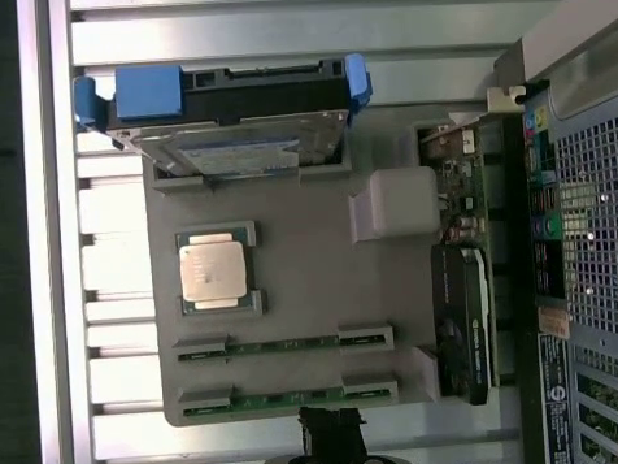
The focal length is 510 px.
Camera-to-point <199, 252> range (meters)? 0.340
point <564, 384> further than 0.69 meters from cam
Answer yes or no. No
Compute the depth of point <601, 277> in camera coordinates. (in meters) 0.279
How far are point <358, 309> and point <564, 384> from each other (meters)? 0.150
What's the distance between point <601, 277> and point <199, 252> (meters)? 0.242
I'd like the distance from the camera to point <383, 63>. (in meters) 0.370
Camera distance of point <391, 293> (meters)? 0.356
